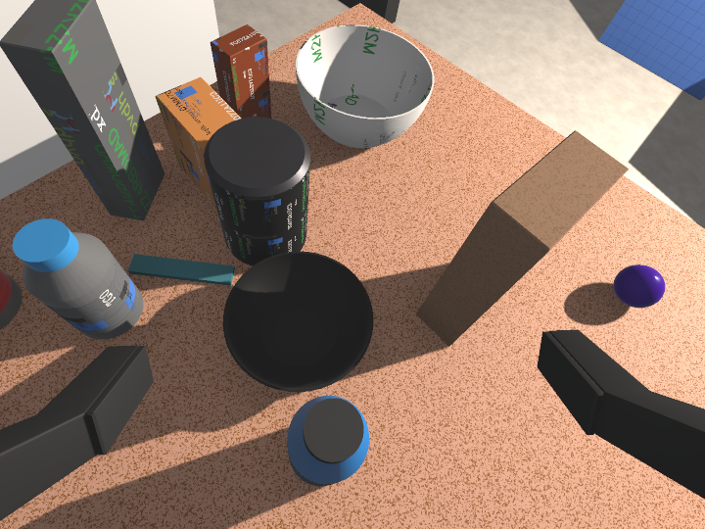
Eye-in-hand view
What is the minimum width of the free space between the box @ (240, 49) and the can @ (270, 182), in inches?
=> 3.2 inches
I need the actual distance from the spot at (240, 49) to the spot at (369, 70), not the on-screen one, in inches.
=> 6.5 inches
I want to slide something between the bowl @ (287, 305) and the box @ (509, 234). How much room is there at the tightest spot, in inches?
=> 1.8 inches
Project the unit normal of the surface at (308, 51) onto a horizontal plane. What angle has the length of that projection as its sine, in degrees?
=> 84°
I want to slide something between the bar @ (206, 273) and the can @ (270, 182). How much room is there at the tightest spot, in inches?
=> 0.3 inches
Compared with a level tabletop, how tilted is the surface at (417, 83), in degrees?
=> 74°
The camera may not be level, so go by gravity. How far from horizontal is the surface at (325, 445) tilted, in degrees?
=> 0°
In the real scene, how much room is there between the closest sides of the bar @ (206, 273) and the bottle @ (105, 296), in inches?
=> 0.3 inches
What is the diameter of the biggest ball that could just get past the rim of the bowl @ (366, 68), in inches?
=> 5.2 inches
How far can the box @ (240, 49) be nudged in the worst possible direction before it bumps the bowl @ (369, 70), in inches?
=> 1.0 inches
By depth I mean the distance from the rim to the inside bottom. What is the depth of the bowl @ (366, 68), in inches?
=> 2.6 inches
